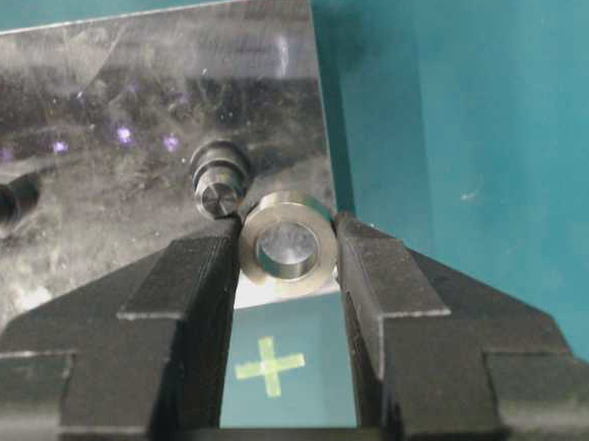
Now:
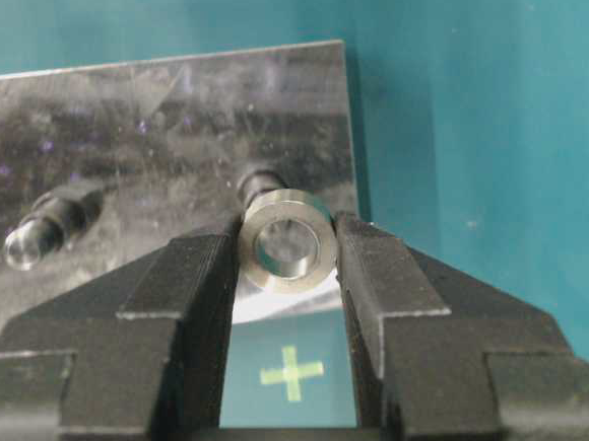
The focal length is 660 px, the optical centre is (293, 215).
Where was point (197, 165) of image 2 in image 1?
[146, 140]
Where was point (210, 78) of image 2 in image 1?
[156, 39]
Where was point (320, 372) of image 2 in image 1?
[301, 364]
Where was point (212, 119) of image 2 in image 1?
[161, 86]
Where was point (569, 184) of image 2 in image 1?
[576, 148]
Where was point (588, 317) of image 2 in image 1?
out of view
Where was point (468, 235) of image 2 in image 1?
[462, 209]
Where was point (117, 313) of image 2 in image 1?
on the gripper
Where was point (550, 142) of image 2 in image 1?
[554, 101]
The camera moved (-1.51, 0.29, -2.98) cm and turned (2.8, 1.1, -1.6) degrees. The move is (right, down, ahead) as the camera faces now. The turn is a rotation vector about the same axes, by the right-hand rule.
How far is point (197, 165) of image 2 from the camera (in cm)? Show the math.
Match in image 1: (146, 140)
Lens distortion: small
Corrected for the turn = (146, 140) rotated by (-2.8, -1.1, 1.6) degrees = (135, 168)
Shift in x = 135 - 197 = -62 px
Pixels from centre = 135 - 293 = -158 px
Depth = (focal length × move right - pixels from centre × move ahead) / shift = (660 × (-1.51) - (-158) × (-2.98)) / (-62) = (-996.6 - 470.84) / (-62) = -1467.44 / (-62) = 23.7 cm
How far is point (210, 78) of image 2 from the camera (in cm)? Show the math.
Match in image 1: (156, 39)
Lens distortion: small
Corrected for the turn = (156, 39) rotated by (-2.8, -1.1, 1.6) degrees = (149, 69)
Shift in x = 149 - 210 = -61 px
Pixels from centre = 149 - 293 = -144 px
Depth = (focal length × move right - pixels from centre × move ahead) / shift = (660 × (-1.51) - (-144) × (-2.98)) / (-61) = (-996.6 - 429.12) / (-61) = -1425.72 / (-61) = 23.4 cm
